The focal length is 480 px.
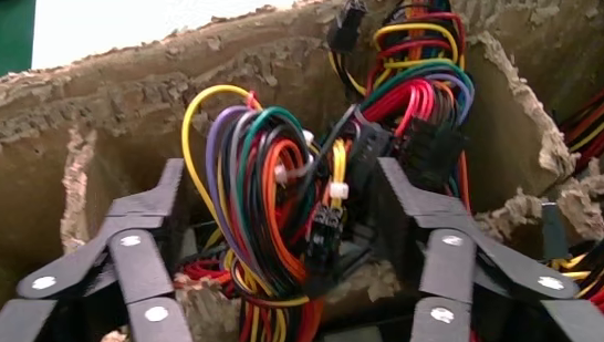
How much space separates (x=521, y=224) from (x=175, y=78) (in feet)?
0.479

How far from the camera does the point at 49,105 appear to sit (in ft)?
0.623

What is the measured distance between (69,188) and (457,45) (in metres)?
0.160

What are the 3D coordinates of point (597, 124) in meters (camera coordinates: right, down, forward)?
(0.136, -0.022, 0.239)

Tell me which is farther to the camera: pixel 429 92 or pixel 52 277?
pixel 429 92

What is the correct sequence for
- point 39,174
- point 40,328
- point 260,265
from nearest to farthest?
point 40,328 → point 260,265 → point 39,174

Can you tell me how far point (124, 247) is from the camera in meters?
0.105

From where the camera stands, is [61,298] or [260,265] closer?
[61,298]

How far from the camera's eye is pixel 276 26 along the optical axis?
198mm

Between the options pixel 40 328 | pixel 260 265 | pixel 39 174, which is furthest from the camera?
pixel 39 174

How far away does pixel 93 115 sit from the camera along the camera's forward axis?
19.9 cm

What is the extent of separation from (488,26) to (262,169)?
143 mm

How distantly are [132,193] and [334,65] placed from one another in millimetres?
111

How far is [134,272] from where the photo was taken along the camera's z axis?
97 mm

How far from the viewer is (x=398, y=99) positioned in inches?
7.58

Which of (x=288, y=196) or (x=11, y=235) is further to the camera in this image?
(x=11, y=235)

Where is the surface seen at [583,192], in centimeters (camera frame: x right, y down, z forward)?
(9.6, 0.7, 17.6)

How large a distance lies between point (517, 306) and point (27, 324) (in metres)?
0.094

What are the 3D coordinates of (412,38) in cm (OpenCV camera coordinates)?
(4.3, -5.2, 19.5)

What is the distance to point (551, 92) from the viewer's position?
28.5cm

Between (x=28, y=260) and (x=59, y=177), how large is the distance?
89 millimetres

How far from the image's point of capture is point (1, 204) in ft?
0.738

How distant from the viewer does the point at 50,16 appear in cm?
61.6
